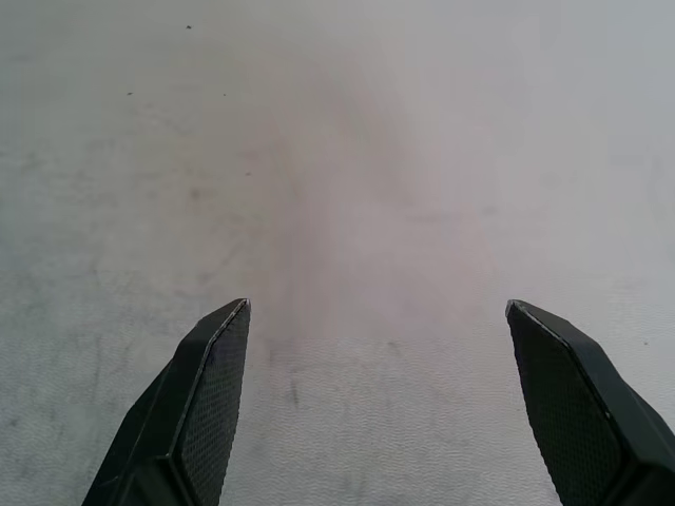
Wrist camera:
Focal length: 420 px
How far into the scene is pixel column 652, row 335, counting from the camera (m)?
0.149

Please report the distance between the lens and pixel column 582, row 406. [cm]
7.1

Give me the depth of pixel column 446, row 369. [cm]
13.3

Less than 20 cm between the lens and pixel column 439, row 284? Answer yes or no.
Yes.

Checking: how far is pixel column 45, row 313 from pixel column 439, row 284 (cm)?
13.4

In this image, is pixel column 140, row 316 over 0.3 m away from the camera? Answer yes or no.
No.

